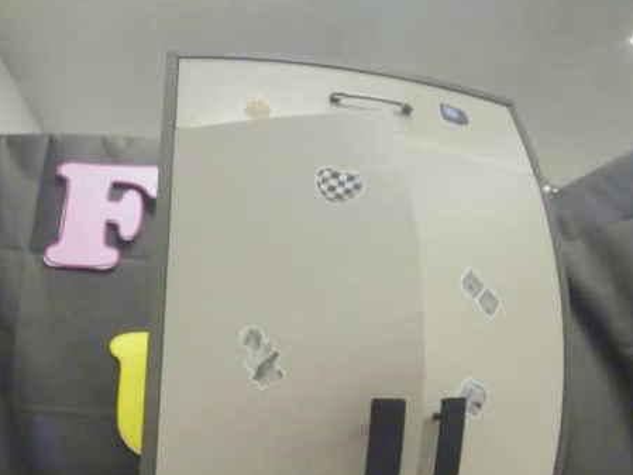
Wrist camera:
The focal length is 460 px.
What distance is there between the spot at (511, 417) and the spot at (389, 305)?
A: 14.5 cm B: 29.2 cm
Answer: B
I'm trying to tell which is farther from the camera, the spot at (121, 392) or the spot at (389, 305).
A: the spot at (121, 392) B: the spot at (389, 305)
Answer: A
depth of the spot at (103, 116)
A: 272.2 cm B: 170.6 cm C: 107.0 cm
Answer: A
Estimate the distance from the camera to the spot at (511, 417).
A: 112.2 cm B: 24.6 cm C: 52.5 cm D: 239.6 cm
Answer: C
What's the as-the-crow-flies distance from the spot at (121, 392) to the spot at (433, 265)?
A: 104.2 cm B: 46.8 cm C: 69.9 cm
Answer: C
